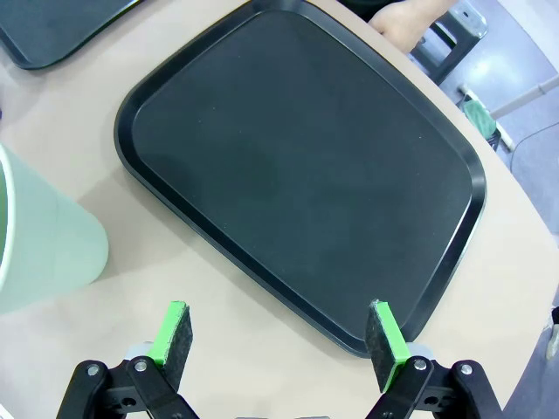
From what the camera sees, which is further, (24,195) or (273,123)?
(273,123)

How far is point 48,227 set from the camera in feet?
0.388

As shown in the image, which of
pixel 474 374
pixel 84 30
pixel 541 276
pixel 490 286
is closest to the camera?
pixel 474 374

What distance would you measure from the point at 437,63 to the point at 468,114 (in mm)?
315

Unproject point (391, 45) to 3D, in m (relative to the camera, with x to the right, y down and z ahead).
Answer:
(0.136, -0.211, 0.333)

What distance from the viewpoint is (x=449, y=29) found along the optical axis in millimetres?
1135

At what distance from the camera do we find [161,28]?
0.898ft

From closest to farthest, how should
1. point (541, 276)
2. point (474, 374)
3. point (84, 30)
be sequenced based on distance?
point (474, 374) < point (84, 30) < point (541, 276)

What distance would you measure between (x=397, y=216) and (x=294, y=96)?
0.498ft

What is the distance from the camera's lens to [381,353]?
10.7 centimetres

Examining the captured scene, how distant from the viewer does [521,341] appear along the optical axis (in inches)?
12.31

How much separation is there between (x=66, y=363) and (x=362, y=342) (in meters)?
0.268

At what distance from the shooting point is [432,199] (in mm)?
303

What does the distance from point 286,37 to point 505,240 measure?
35.4 centimetres

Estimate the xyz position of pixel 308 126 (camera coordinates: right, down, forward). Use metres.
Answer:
(0.026, -0.085, 0.285)

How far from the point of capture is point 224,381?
9.40 inches

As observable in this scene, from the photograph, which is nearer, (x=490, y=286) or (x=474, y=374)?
(x=474, y=374)

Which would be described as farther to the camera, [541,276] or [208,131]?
[541,276]

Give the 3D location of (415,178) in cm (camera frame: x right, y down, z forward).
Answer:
(13.7, -3.9, 30.2)

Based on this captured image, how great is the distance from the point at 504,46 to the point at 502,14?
54.3 centimetres

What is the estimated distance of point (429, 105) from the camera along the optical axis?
1.025 ft

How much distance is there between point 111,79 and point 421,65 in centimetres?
157.6

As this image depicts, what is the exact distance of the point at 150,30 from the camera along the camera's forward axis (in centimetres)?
27.1
